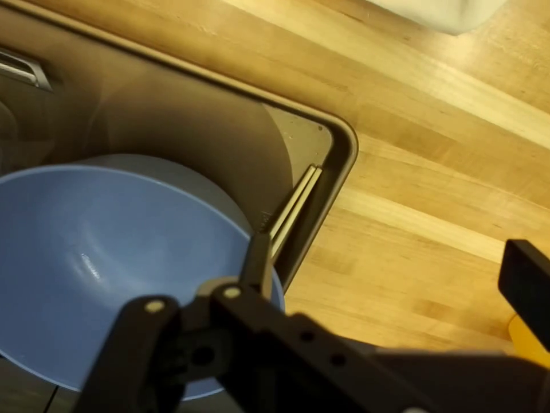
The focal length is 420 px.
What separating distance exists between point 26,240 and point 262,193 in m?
0.205

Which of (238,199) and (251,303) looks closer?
(251,303)

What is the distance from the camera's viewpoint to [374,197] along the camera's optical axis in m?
0.399

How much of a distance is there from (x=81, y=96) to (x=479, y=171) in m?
0.349

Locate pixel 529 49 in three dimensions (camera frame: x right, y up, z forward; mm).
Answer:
(199, 123, 314)

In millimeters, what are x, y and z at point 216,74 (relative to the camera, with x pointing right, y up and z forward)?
(-42, 97, 313)

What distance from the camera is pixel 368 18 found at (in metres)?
0.307

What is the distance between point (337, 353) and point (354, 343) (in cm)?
46.8

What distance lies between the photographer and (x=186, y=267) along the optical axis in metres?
0.443

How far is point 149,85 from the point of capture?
340 millimetres

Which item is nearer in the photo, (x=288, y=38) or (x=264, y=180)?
(x=288, y=38)

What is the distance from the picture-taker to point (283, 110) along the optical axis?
0.343m

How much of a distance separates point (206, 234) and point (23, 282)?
0.160 m

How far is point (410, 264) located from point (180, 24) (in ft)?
1.051

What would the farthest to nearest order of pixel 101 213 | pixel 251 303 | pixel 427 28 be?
pixel 101 213
pixel 427 28
pixel 251 303

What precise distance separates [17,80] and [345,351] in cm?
35.1

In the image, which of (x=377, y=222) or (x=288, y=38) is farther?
(x=377, y=222)

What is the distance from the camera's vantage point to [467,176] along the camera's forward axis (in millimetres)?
381

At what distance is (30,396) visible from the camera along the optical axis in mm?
559

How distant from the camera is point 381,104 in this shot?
1.129 ft

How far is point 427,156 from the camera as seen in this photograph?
0.370m

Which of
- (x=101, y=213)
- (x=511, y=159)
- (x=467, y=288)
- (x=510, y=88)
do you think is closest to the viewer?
(x=510, y=88)

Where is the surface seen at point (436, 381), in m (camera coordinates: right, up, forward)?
(0.033, -0.036, 0.084)
